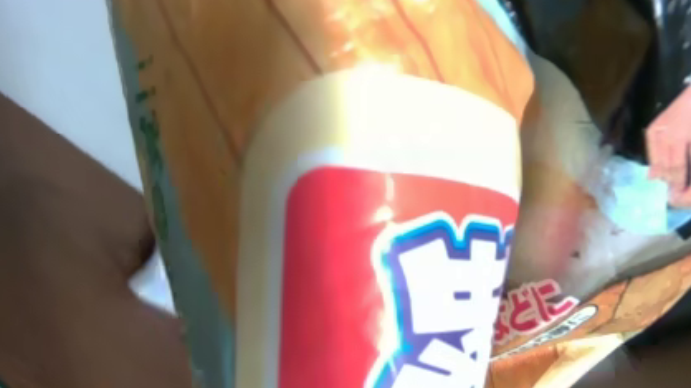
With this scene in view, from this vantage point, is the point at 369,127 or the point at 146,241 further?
the point at 146,241

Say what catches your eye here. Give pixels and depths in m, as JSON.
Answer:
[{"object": "red label", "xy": [357, 253], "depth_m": 0.055}]

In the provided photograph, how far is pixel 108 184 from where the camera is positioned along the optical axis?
26.95 inches

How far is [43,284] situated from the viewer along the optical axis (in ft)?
1.795

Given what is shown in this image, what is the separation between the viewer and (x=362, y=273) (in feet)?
0.180

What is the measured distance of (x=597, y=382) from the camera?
1.053 meters

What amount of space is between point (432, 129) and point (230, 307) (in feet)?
0.098

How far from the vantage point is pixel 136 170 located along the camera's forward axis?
703 mm

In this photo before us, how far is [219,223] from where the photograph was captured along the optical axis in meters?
0.062

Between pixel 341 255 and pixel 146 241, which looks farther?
pixel 146 241

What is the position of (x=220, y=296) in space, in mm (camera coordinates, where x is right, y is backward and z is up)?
(-15, -62, -12)

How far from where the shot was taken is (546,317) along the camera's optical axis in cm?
12.0

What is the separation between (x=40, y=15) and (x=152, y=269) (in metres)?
0.301

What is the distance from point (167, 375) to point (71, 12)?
41.8 centimetres

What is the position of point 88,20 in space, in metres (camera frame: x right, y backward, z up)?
(-0.273, -0.566, 0.183)

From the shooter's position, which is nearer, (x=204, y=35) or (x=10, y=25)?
(x=204, y=35)

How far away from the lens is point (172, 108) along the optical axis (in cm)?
6.6

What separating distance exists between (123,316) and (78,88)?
271 millimetres
